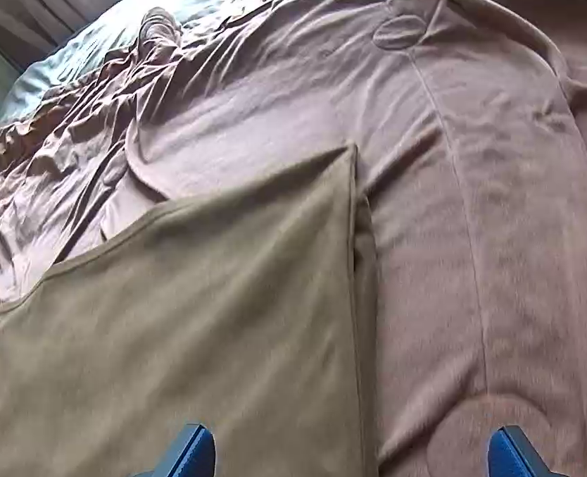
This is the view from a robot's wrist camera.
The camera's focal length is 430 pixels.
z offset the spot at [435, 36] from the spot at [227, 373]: 5.5 inches
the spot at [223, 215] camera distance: 12.8 inches
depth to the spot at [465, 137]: 11.1 inches
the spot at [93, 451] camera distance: 9.8 inches
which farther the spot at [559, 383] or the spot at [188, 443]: the spot at [559, 383]
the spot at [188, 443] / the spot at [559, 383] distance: 5.9 inches
